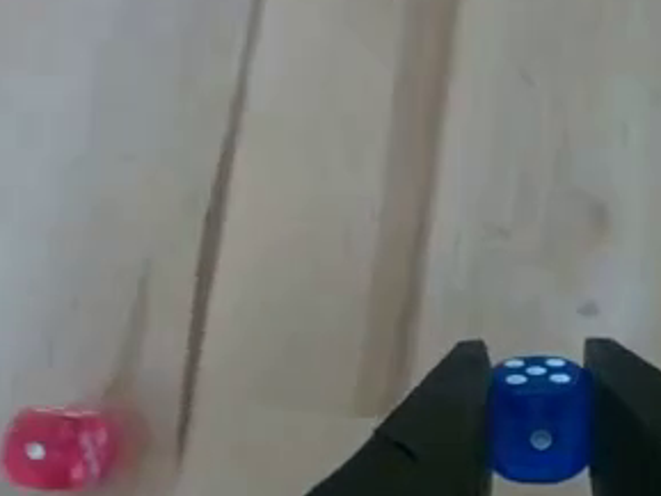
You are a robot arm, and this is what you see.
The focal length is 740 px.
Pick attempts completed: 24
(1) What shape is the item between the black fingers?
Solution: It is a cube with rounded corners.
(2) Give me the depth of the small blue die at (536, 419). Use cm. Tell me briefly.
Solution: About 9.6 cm.
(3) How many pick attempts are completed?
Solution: 24 pick attempts are completed.
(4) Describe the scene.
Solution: A black gripper has a blue die between its fingers at the lower right. A reddish-pink die sits at the lower left, partly blurred. The surface below is pale wood with darker streaks running along it.
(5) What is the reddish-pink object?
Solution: It is a die.
